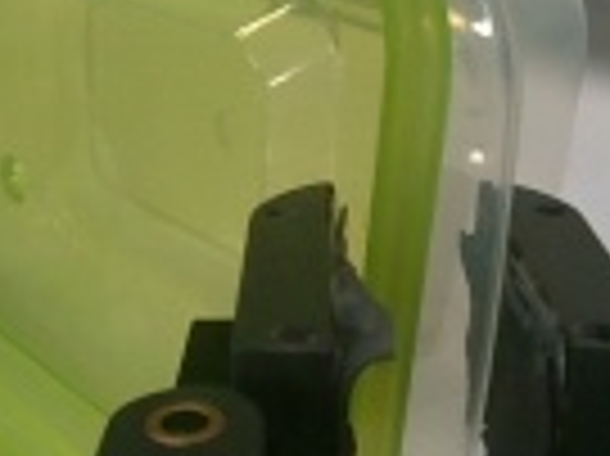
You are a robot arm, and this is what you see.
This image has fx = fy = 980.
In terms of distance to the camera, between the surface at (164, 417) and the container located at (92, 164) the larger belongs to the container located at (92, 164).
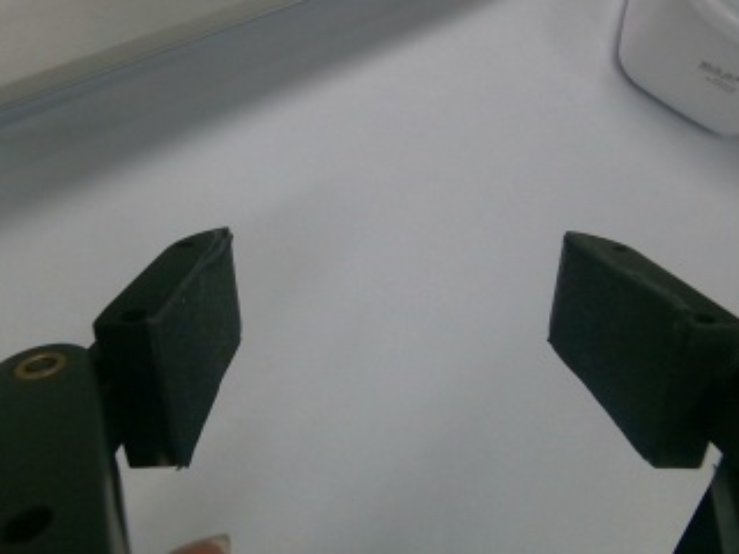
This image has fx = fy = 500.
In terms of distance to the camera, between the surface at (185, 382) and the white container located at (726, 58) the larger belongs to the white container located at (726, 58).
